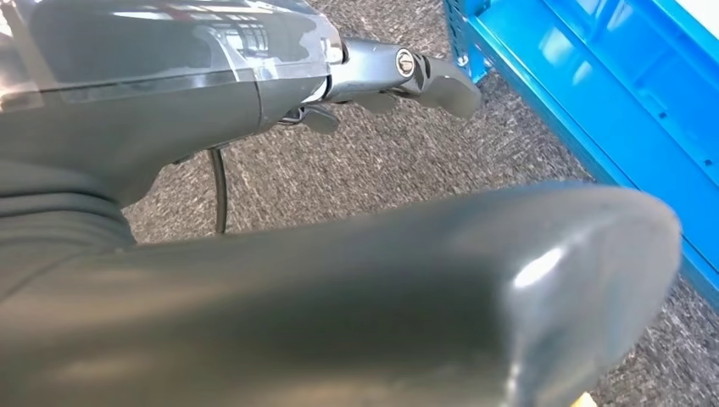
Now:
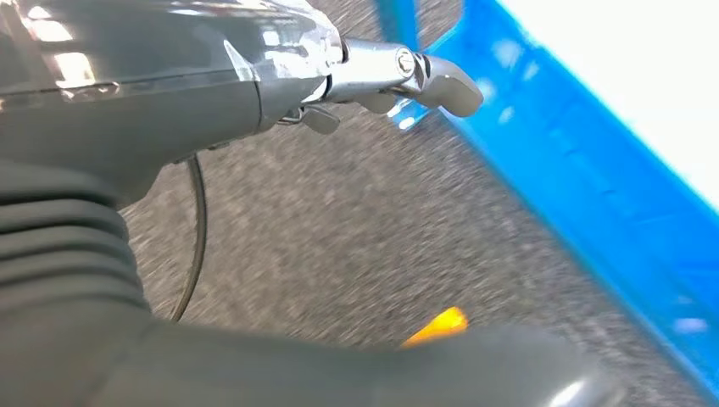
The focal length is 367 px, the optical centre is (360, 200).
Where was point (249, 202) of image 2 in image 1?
[299, 167]
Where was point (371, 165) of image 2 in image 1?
[424, 130]
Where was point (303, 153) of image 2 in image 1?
[353, 117]
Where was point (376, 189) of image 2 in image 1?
[428, 156]
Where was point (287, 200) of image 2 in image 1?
[336, 166]
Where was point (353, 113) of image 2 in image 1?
hidden
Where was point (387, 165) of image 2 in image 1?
[441, 130]
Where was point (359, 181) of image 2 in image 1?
[411, 147]
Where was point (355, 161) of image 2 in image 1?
[407, 126]
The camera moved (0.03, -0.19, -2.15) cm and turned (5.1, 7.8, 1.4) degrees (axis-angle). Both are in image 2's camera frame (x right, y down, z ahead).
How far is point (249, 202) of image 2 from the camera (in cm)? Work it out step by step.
Same point in image 1: (299, 167)
Lens distortion: small
Corrected for the turn = (299, 167) rotated by (-5.1, -7.8, -1.4) degrees = (246, 201)
Disparity in x = 246 − 249 = -3 px, too small to triangulate
Estimated depth ≈ 74.2 cm
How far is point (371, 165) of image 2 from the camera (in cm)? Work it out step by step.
Same point in image 1: (424, 130)
Lens distortion: small
Corrected for the turn = (424, 130) rotated by (-5.1, -7.8, -1.4) degrees = (372, 163)
Disparity in y = 163 − 165 = -2 px, too small to triangulate
Estimated depth ≈ 74.2 cm
